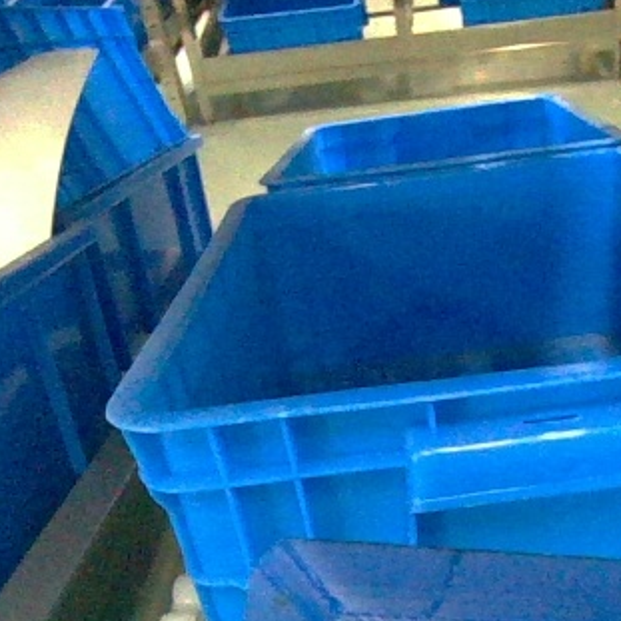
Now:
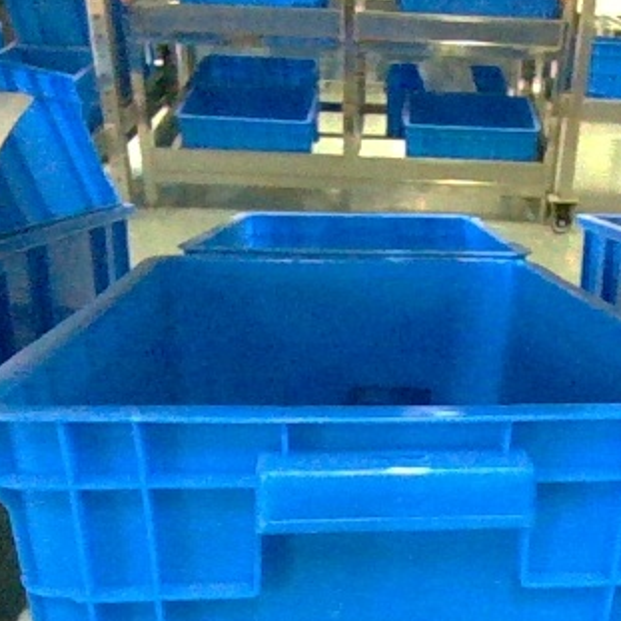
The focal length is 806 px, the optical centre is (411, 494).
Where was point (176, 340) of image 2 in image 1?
[273, 283]
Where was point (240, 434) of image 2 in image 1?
[386, 416]
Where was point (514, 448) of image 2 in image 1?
out of view
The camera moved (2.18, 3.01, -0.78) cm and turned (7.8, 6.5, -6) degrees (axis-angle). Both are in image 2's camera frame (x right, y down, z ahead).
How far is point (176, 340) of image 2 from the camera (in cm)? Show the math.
In image 1: (273, 283)
Lens distortion: small
Corrected for the turn = (273, 283) rotated by (-7.8, -6.5, 6) degrees = (199, 375)
Parallax in y = 375 − 340 = 35 px
Pixels from centre = 375 − 494 = -119 px
Depth = (focal length × move down − pixels from centre × move ahead) / parallax = (806 × 3.01 − (-119) × (-0.78)) / 35 = (2426.06 − 92.82) / 35 = 2333.24 / 35 = 66.7 cm
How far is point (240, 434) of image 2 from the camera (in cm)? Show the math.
In image 1: (386, 416)
Lens distortion: small
Corrected for the turn = (386, 416) rotated by (-7.8, -6.5, 6) degrees = (297, 519)
Parallax in y = 519 − 434 = 85 px
Pixels from centre = 519 − 494 = 25 px
Depth = (focal length × move down − pixels from centre × move ahead) / parallax = (806 × 3.01 − 25 × (-0.78)) / 85 = (2426.06 − (-19.5)) / 85 = 2445.56 / 85 = 28.8 cm
